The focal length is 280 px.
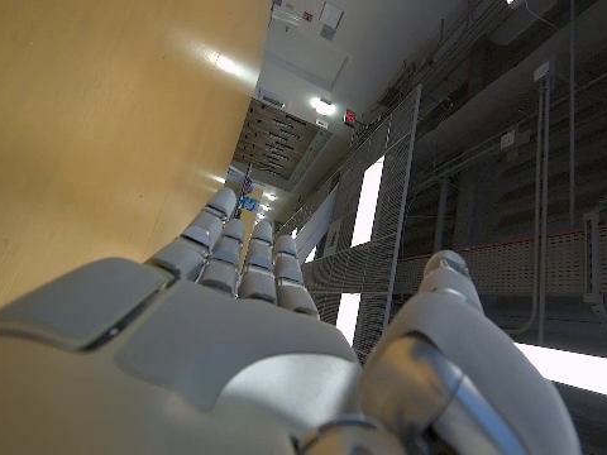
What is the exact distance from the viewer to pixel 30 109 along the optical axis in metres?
0.18

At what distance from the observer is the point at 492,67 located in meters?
4.04

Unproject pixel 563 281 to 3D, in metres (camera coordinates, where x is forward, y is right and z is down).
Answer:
(1.575, 1.508, 0.288)

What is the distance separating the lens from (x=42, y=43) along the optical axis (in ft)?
0.56

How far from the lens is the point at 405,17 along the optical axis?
13.468ft

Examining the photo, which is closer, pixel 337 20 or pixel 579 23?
pixel 579 23

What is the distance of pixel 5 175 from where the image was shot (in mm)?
171

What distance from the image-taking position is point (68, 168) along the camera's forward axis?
226 mm

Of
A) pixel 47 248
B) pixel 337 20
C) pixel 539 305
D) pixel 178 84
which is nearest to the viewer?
pixel 47 248

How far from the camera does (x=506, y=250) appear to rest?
1987 millimetres

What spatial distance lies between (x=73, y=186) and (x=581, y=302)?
2.20 meters

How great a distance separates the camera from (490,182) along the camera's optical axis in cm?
349.7

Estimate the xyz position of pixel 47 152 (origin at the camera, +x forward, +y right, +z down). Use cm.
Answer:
(19.9, -17.5, -4.8)

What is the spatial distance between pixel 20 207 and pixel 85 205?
77mm

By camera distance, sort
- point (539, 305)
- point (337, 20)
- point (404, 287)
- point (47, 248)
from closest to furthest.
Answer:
point (47, 248) → point (539, 305) → point (404, 287) → point (337, 20)

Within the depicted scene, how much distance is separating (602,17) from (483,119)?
112.9cm

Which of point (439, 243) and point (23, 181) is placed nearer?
point (23, 181)

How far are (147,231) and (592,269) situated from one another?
2027 mm

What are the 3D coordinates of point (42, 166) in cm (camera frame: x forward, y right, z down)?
(19.8, -17.8, -3.9)

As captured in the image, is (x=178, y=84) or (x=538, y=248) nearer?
(x=178, y=84)

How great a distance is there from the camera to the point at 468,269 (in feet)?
7.38

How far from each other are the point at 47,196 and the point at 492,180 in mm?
4227

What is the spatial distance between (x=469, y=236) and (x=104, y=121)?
370.1 cm
